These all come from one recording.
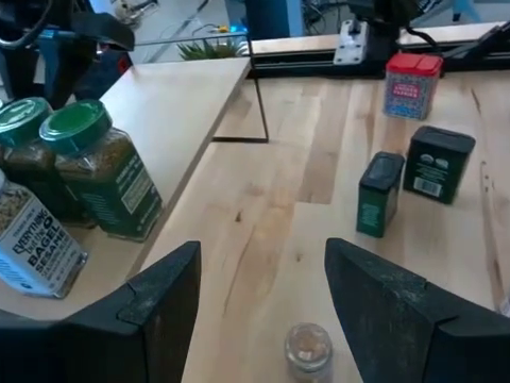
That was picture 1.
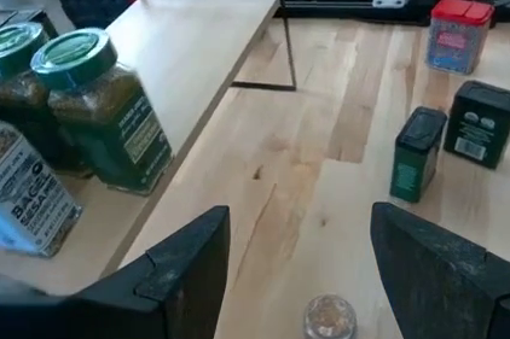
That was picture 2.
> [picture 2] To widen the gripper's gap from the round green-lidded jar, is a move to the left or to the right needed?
Right
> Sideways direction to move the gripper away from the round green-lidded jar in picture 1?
Right
